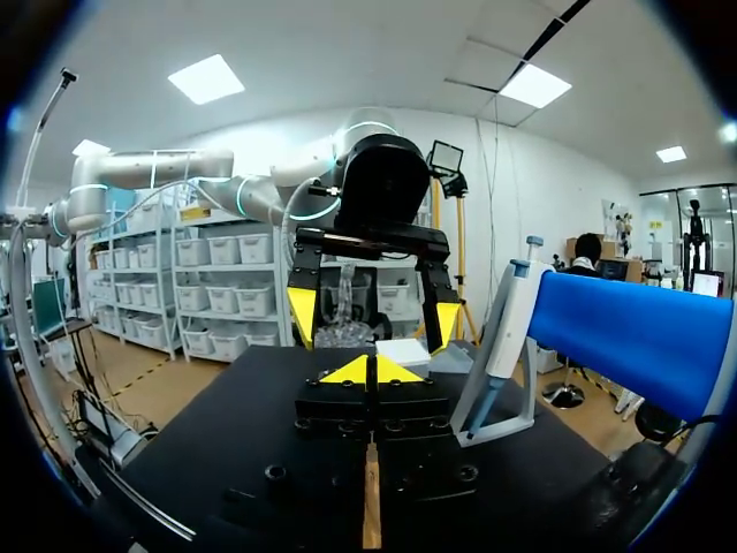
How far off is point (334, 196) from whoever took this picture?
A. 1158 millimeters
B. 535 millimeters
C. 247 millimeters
C
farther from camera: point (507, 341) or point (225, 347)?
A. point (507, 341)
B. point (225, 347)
B
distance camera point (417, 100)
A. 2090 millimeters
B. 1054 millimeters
A
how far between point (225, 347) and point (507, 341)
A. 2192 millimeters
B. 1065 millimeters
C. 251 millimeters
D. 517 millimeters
A
